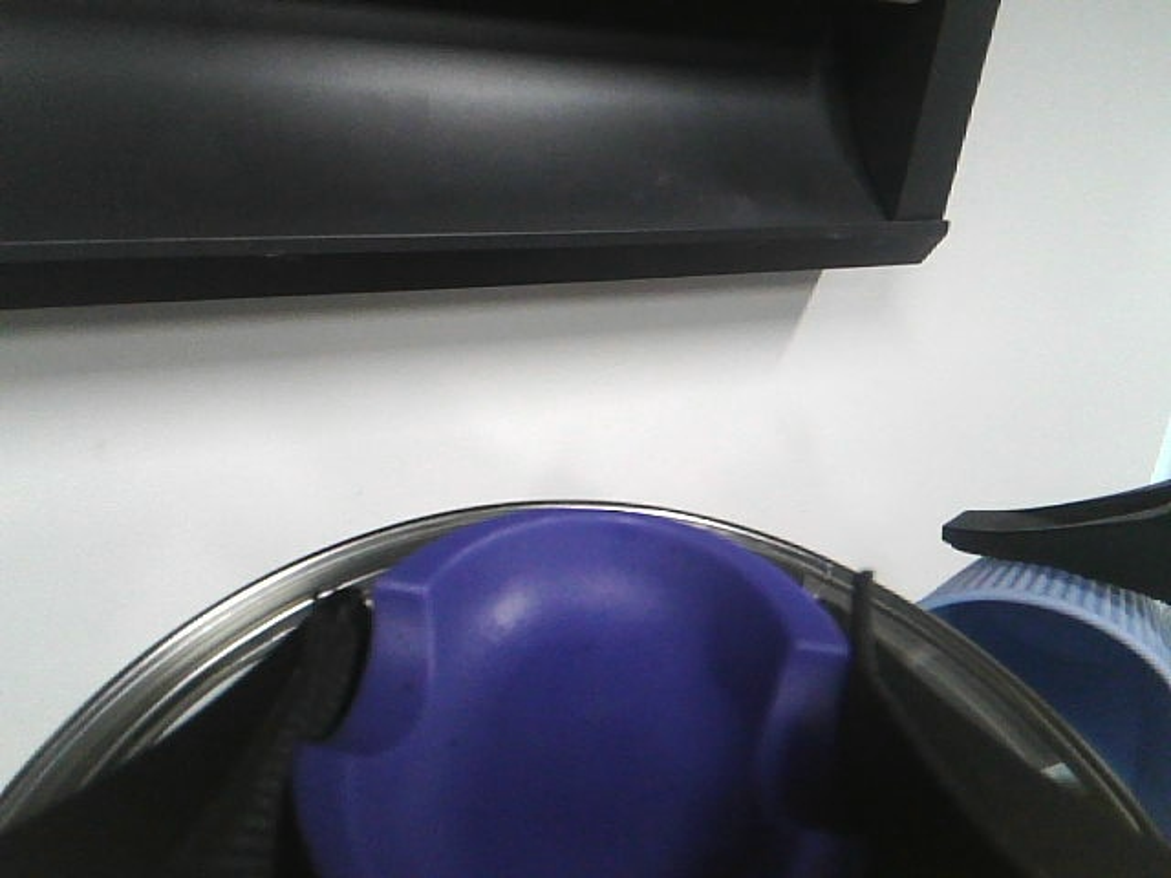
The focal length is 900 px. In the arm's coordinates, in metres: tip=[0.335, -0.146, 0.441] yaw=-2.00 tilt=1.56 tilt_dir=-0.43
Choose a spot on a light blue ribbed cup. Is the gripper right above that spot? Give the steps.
Light blue ribbed cup: at (1087, 641)
Where the gripper would land: (583, 658)
Error right in the picture ≈ 0.144 m
Error up in the picture ≈ 0.108 m
Picture right, in the arm's axes = (cos(yaw), sin(yaw)) = (cos(-2.00), sin(-2.00)) = (-0.416, -0.909)
Picture up, in the arm's axes = (-sin(yaw), cos(yaw)) = (0.909, -0.416)
Move = error right × picture right + error up × picture up = 0.144 × (-0.416, -0.909) + 0.108 × (0.909, -0.416) = (0.038, -0.176) m
Target = tip + move = (0.335, -0.146) + (0.038, -0.176) = (0.373, -0.322) m
Length of the move = √(0.038² + (-0.176)²) = 0.180 m
Lined up (within 0.02 m)? 0.180 ≥ 0.02, so no
